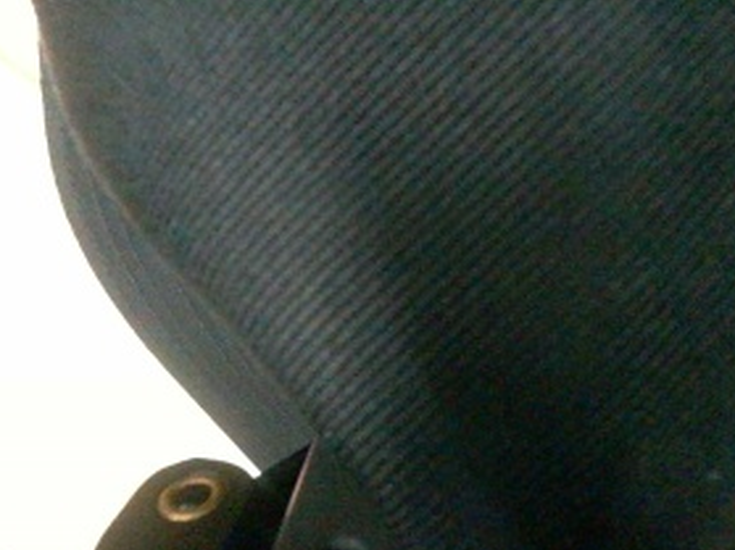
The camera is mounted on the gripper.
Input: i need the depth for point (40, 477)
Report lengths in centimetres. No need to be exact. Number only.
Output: 33
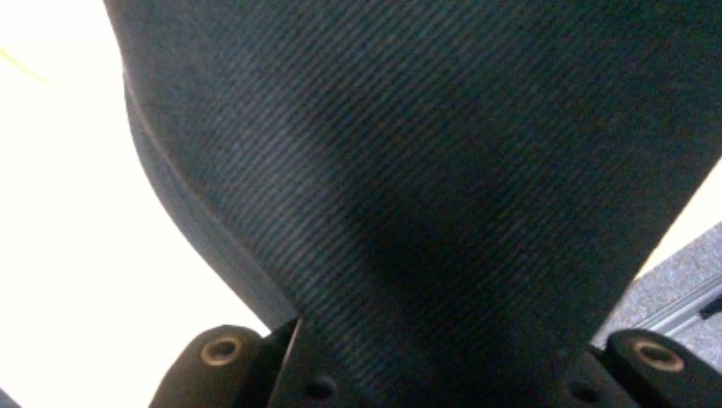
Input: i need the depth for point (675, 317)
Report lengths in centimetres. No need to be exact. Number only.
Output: 102
